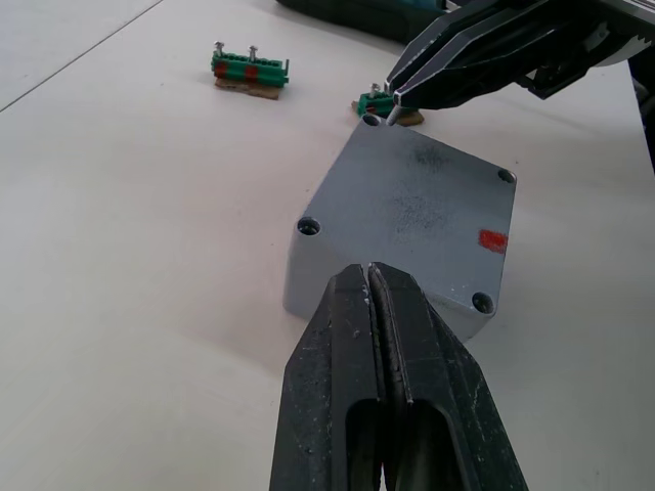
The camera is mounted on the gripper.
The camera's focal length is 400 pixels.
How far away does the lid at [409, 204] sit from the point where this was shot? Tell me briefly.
14.4 cm from the camera.
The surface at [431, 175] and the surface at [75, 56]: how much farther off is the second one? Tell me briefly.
The gap is 9.0 cm.
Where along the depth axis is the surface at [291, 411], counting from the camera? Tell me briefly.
5.8 cm.
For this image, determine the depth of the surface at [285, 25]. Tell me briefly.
Somewhere near 30.2 cm.
